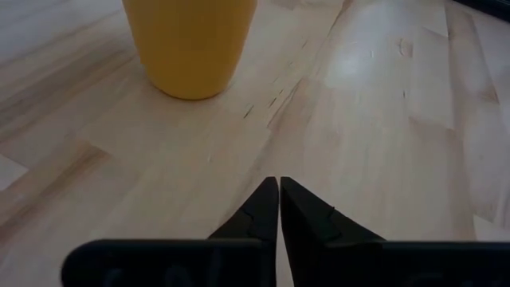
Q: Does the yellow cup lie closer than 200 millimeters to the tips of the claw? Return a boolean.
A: true
